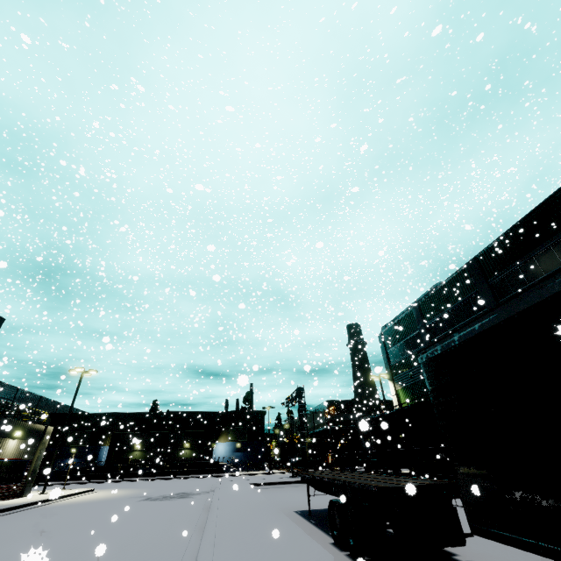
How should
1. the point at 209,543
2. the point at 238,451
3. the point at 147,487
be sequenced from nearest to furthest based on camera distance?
the point at 209,543, the point at 147,487, the point at 238,451

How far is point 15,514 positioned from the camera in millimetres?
15422

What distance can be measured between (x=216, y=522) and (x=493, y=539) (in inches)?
351

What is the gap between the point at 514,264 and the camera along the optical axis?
19578mm

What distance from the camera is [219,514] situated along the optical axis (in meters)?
11.2

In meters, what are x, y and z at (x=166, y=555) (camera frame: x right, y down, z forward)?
(-3.03, 7.28, 7.43)

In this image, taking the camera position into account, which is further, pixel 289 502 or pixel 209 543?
pixel 289 502

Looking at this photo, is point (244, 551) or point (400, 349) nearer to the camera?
point (244, 551)

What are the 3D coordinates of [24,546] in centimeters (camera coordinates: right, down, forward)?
(-809, 842, 888)

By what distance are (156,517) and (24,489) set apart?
58.3 ft

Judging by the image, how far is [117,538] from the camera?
30.7 ft

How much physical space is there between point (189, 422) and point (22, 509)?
144 feet

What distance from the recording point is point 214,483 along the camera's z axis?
30.7 meters

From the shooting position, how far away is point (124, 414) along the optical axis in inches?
2190

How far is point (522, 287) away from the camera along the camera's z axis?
62.4 ft

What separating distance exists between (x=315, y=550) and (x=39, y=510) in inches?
759

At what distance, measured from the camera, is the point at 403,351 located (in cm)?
3158

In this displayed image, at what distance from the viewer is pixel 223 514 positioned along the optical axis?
11047 mm

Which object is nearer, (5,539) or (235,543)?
(235,543)

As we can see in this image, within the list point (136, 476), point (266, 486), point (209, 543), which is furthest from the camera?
point (136, 476)

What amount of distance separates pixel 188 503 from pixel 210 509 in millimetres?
6048

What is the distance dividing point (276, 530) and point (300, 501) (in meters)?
13.6

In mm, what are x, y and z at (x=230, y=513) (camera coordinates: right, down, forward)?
(-2038, 9412, 11344)
